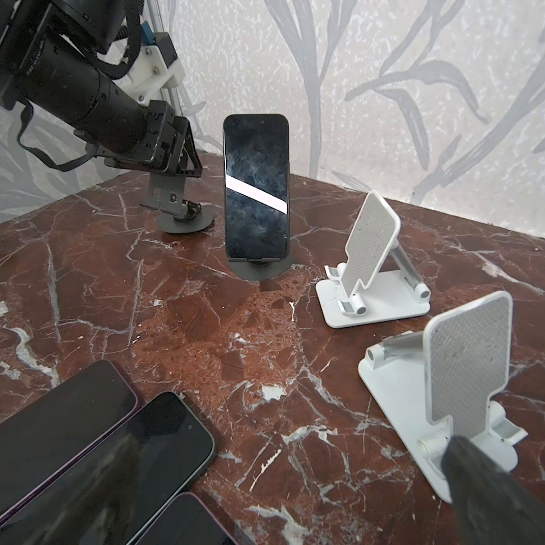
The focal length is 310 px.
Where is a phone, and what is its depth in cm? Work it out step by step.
Position in the image: (257, 193)
Opposite edges: (225, 188), (288, 187)
Span in pixels = √((288 − 225)² + (188 − 187)²) = 63 px
Actual span ≈ 7.0 cm
Distance from the camera = focal length × actual span / span in pixels = 310 × 7.0 / 63 = 34.4 cm
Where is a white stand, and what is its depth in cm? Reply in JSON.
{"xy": [373, 264], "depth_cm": 27.1}
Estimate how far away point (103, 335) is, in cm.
31.7
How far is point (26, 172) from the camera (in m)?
0.573
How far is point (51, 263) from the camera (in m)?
0.413
